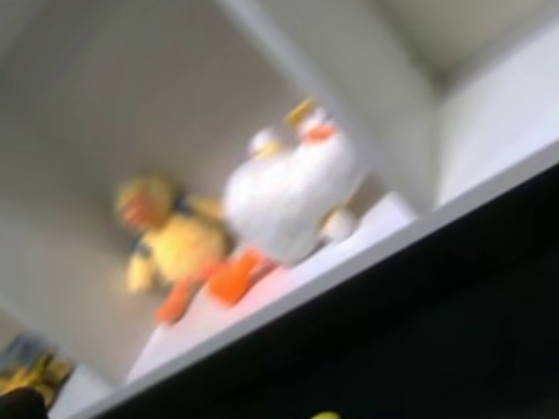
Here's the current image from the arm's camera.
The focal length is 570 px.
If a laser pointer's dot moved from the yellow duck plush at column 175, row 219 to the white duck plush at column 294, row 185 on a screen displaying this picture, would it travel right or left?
right
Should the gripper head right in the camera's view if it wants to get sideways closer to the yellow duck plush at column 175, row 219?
no
